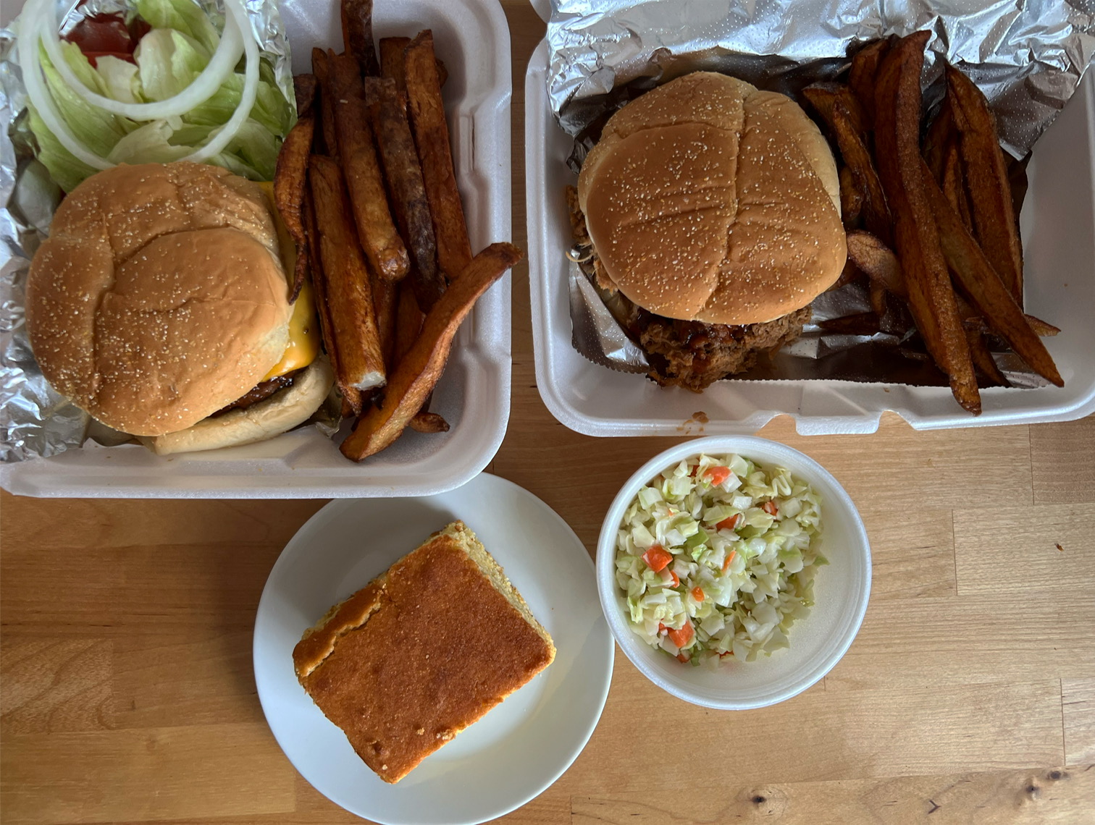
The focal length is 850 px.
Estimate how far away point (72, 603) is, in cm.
40.5
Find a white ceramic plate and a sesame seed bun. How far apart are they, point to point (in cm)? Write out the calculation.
White ceramic plate: pixel (504, 730), depth ≈ 40.4 cm
Sesame seed bun: pixel (158, 294), depth ≈ 31.0 cm
Difference in the image plane ≈ 22.8 cm
Depth difference = 40.4 − 31.0 = 9.4 cm
Total distance = √(difference in the image plane² + depth difference²) = √(22.8² + 9.4²) = 24.7 cm
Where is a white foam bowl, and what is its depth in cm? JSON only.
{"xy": [803, 635], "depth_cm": 38.0}
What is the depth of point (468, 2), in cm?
35.4
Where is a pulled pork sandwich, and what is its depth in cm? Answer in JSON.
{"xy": [711, 223], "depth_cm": 33.3}
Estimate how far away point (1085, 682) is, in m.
0.422
